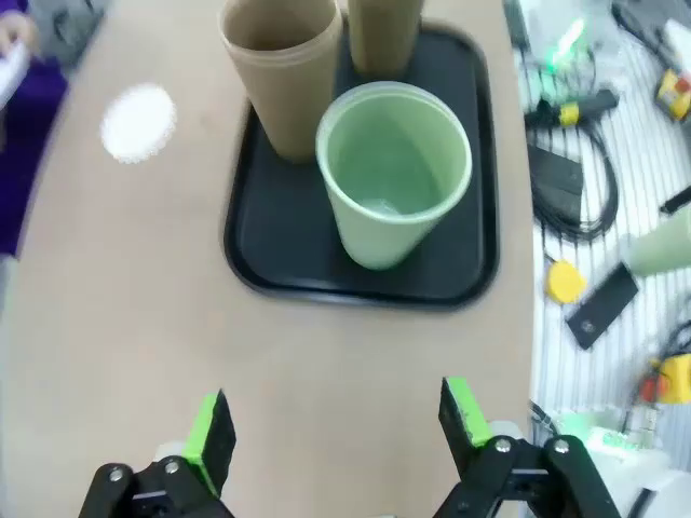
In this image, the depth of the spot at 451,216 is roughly 14.7 inches.
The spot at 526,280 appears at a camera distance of 14.2 inches.
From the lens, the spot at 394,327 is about 13.8 inches away.
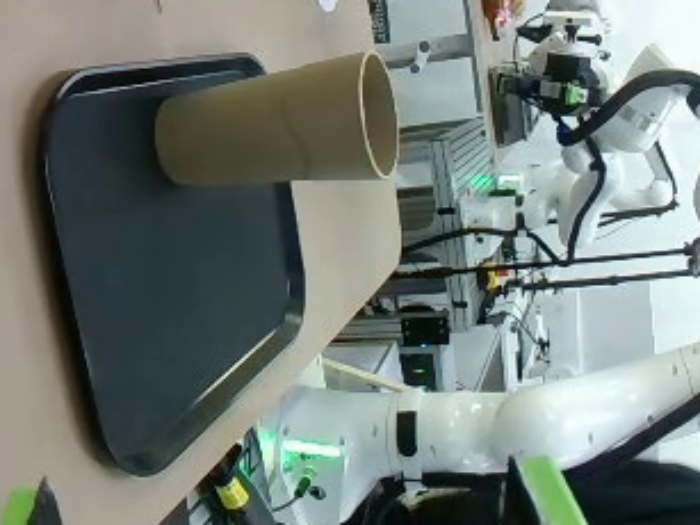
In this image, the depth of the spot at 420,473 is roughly 40.9 inches.
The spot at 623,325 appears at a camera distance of 102.0 inches.
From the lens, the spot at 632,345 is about 100.2 inches away.
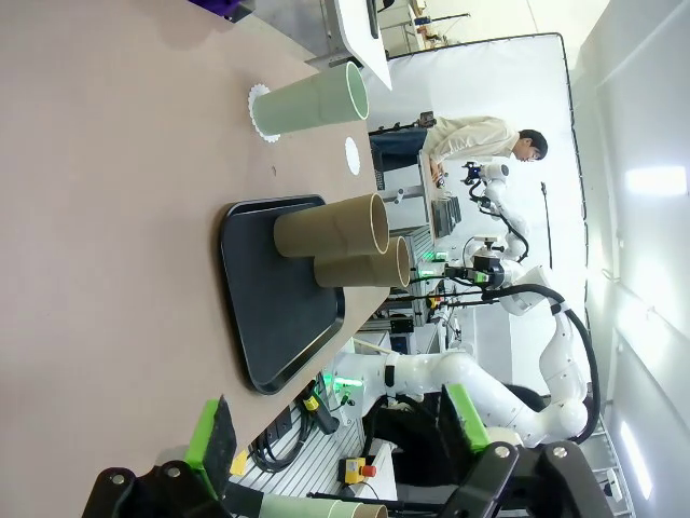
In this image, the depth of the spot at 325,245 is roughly 21.6 inches.
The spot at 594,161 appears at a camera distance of 128.6 inches.
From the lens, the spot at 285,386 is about 22.2 inches away.
